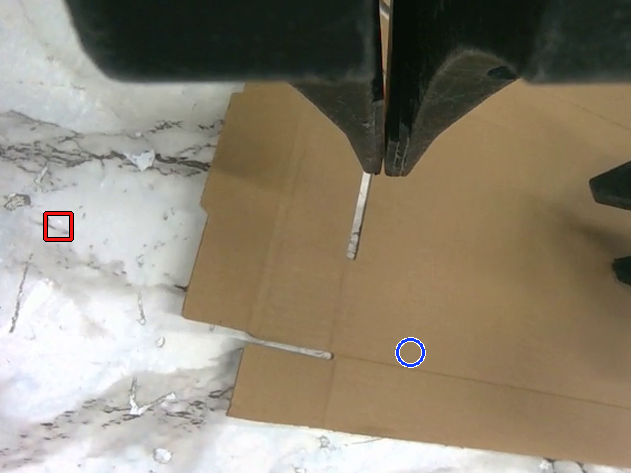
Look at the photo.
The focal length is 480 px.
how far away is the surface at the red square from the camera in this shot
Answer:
18.1cm
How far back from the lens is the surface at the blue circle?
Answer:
21.0cm
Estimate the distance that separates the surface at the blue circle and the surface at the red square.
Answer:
14.7cm
